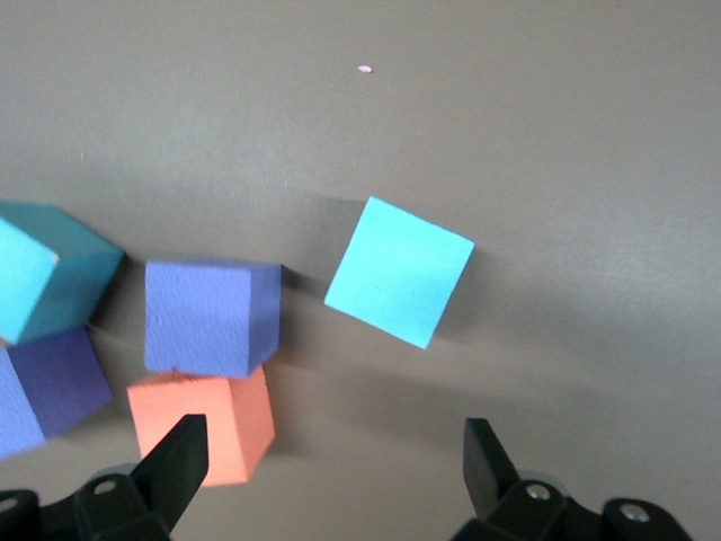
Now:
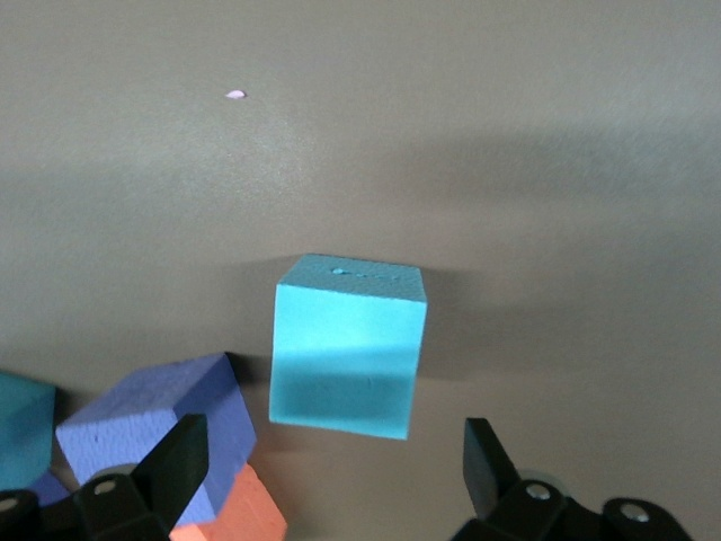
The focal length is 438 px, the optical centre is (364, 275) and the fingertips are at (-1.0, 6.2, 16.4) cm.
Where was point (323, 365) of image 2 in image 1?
[381, 270]
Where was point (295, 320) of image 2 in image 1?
[374, 229]
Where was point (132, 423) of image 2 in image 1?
[213, 274]
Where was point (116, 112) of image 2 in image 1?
[269, 52]
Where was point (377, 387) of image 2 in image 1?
[418, 297]
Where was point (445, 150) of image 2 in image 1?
[506, 157]
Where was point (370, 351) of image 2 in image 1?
[422, 268]
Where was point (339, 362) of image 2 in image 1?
[395, 271]
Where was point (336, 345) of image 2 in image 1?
[397, 257]
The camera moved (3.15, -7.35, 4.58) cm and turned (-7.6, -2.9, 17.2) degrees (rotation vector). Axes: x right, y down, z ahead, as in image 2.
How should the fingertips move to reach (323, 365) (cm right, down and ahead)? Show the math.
Same point in image 1: (381, 270)
Lens distortion: small
Without the rotation = (381, 270) rotated by (7.6, 2.9, -17.2) degrees = (392, 204)
Disparity in y = 204 − 365 = -161 px
Pixels from centre = 204 − 275 = -71 px
Depth = (focal length × move down − pixels from centre × move ahead) / disparity = (438 × (-7.35) − (-71) × 4.58) / (-161) = (-3219.3 − (-325.18)) / (-161) = -2894.12 / (-161) = 18.0 cm
Right of the camera = (x − centre x) × depth / focal length = (323 − 364) × 18.0 / 438 = -1.7 cm
Down from the camera = (y − centre y) × depth / focal length = (365 − 275) × 18.0 / 438 = 3.7 cm
From the fingertips = (right, down, depth) − fingertips = (-1.7, 3.7, 18.0) − (-1.0, 6.2, 16.4) = (-0.7, -2.5, 1.6) cm
Between the fingers? no
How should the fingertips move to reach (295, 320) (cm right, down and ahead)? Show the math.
Same point in image 1: (374, 229)
Lens distortion: small
Without the rotation = (374, 229) rotated by (7.6, 2.9, -17.2) degrees = (373, 166)
Disparity in y = 166 − 320 = -154 px
Pixels from centre = 166 − 275 = -109 px
Depth = (focal length × move down − pixels from centre × move ahead) / disparity = (438 × (-7.35) − (-109) × 4.58) / (-154) = (-3219.3 − (-499.22)) / (-154) = -2720.08 / (-154) = 17.7 cm
Right of the camera = (x − centre x) × depth / focal length = (295 − 364) × 17.7 / 438 = -2.8 cm
Down from the camera = (y − centre y) × depth / focal length = (320 − 275) × 17.7 / 438 = 1.8 cm
From the fingertips = (right, down, depth) − fingertips = (-2.8, 1.8, 17.7) − (-1.0, 6.2, 16.4) = (-1.8, -4.4, 1.3) cm
Between the fingers? no
